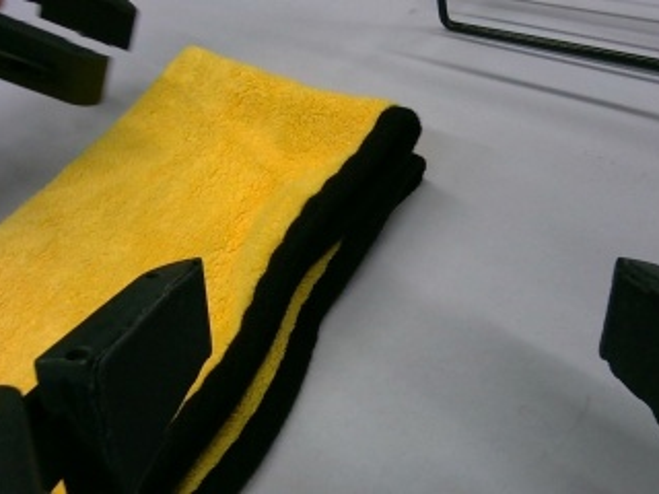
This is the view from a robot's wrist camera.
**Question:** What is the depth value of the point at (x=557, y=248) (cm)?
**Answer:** 14.1

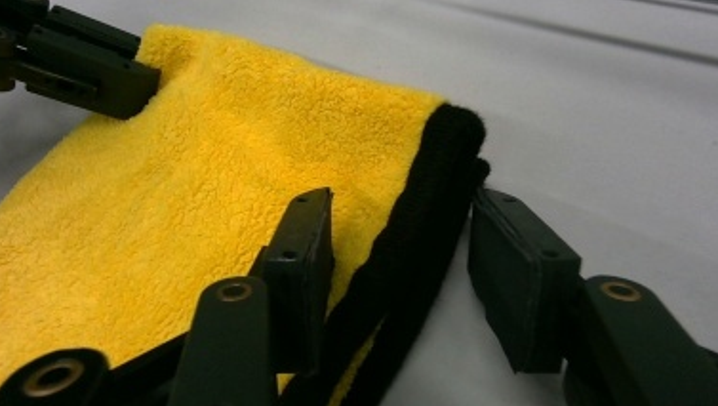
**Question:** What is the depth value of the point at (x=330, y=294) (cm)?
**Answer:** 9.5

